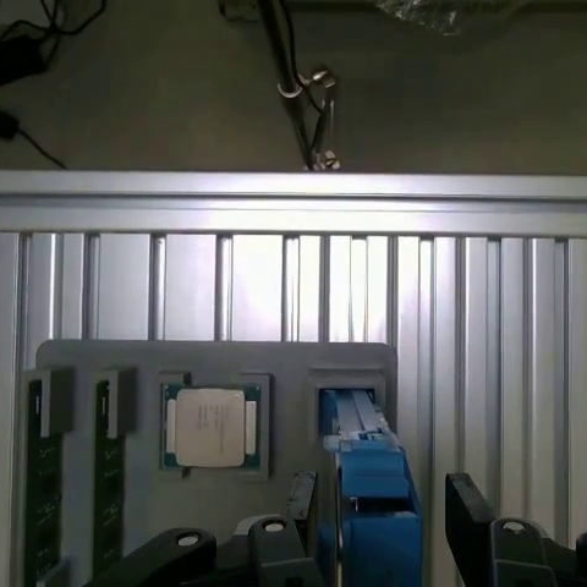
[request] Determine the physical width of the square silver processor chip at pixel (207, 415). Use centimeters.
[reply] Looks like 4 cm.
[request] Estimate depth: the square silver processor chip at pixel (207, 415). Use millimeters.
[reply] Maybe 261 mm.
